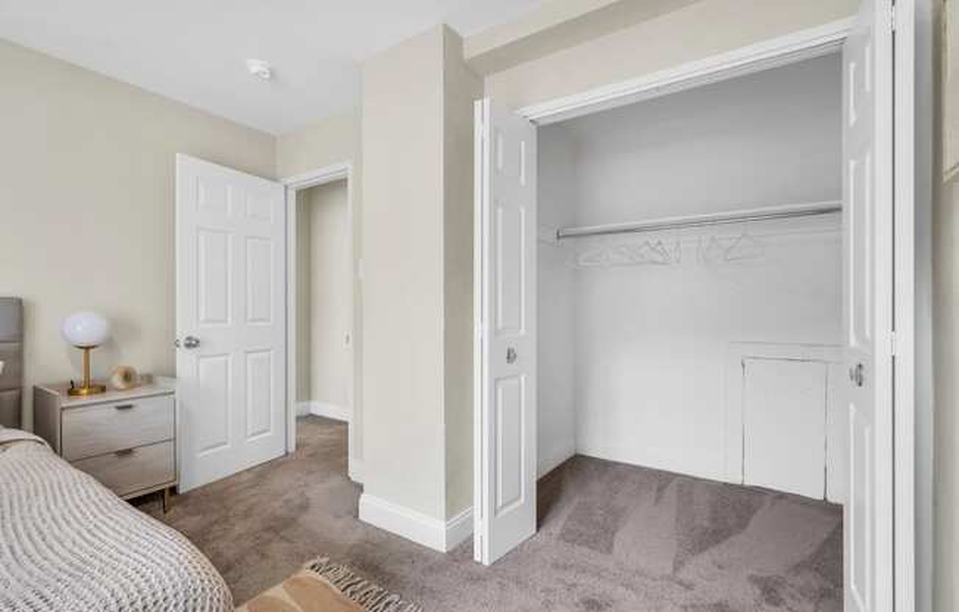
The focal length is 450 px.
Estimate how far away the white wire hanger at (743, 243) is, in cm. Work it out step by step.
Opposite edges: (723, 249), (764, 249)
Actual size: about 25.7 cm
Size in the image = 764 - 723 = 41 px
Distance from the camera = focal length * actual size / size in the image = 450 * 25.7 / 41 = 282.1 cm
